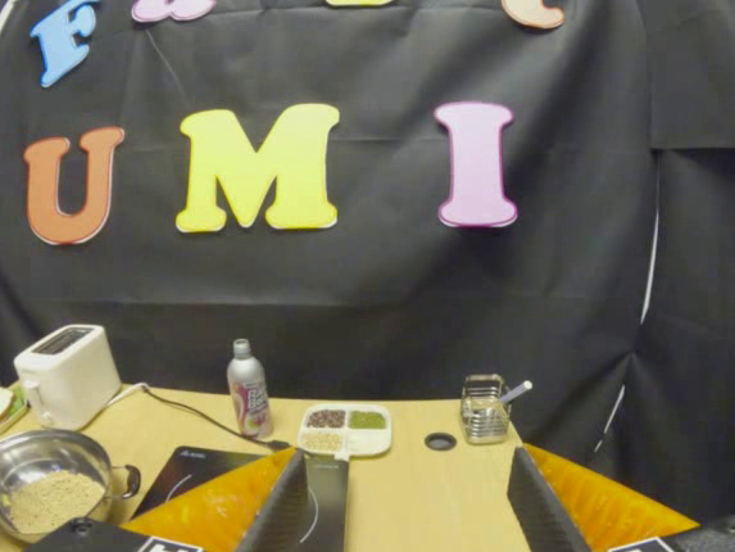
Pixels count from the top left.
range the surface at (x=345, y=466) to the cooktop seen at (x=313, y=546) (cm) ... 17
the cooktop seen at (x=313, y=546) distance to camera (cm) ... 38
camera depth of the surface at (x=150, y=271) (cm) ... 84
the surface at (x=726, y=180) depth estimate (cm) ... 53
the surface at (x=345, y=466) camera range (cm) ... 53
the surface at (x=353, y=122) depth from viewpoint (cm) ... 79
